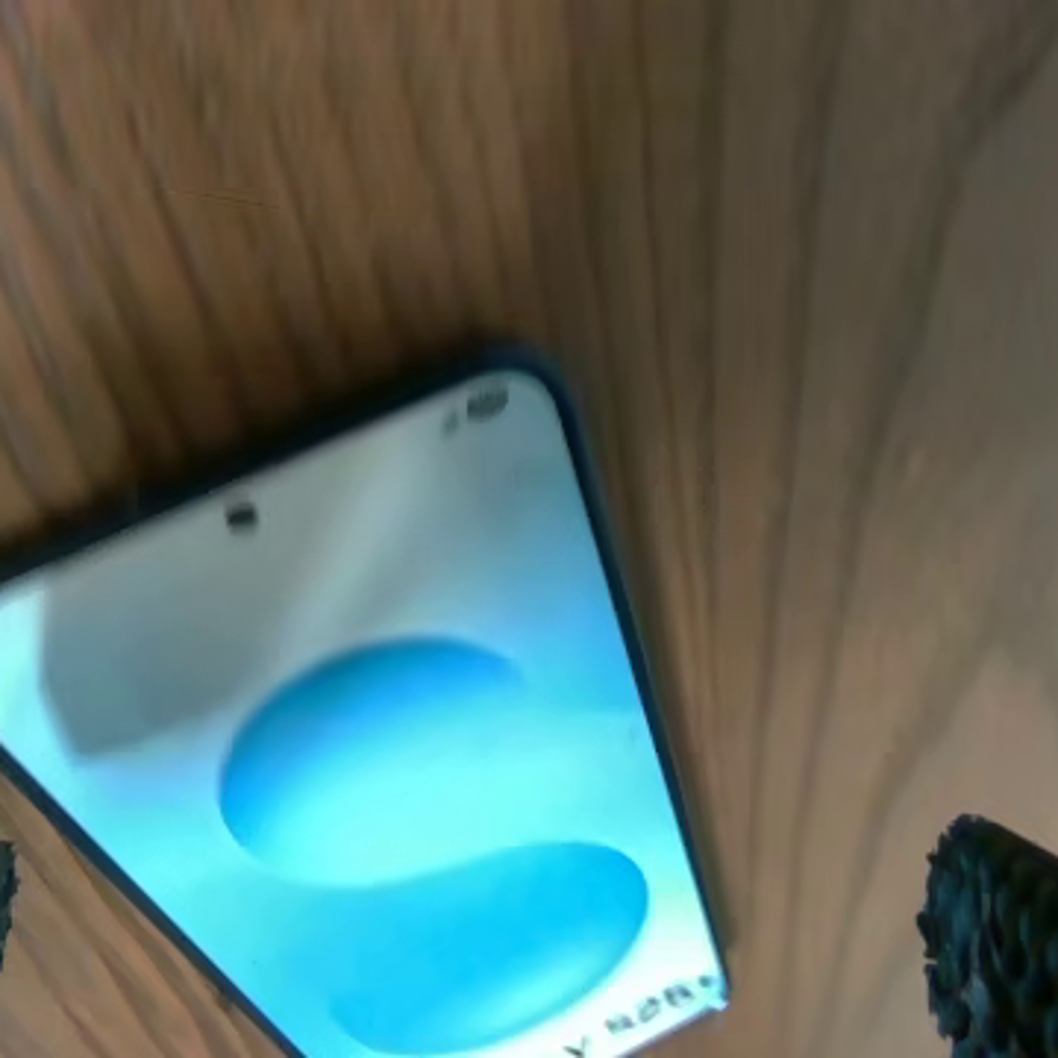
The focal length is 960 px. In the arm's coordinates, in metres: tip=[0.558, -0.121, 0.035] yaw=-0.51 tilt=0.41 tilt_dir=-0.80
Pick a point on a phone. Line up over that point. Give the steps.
Phone: at (295, 680)
Spot straight below the gripper: (383, 699)
Offset right in the picture: about -0.010 m
Offset up in the picture: about 0.006 m
Picture right, in the arm's axes = (cos(yaw), sin(yaw)) = (cos(-0.51), sin(-0.51)) = (0.873, -0.488)
Picture up, in the arm's axes = (-sin(yaw), cos(yaw)) = (0.488, 0.873)
Move = offset right * picture right + offset up * picture up = -0.010 * (0.873, -0.488) + 0.006 * (0.488, 0.873) = (-0.006, 0.010) m
Goal = tip + move = (0.558, -0.121) + (-0.006, 0.010) = (0.552, -0.111) m
Distance to move = sqrt((-0.006)^2 + 0.010^2) = 0.012 m
Already lined up (within 0.02 m)? 0.012 < 0.02, so yes
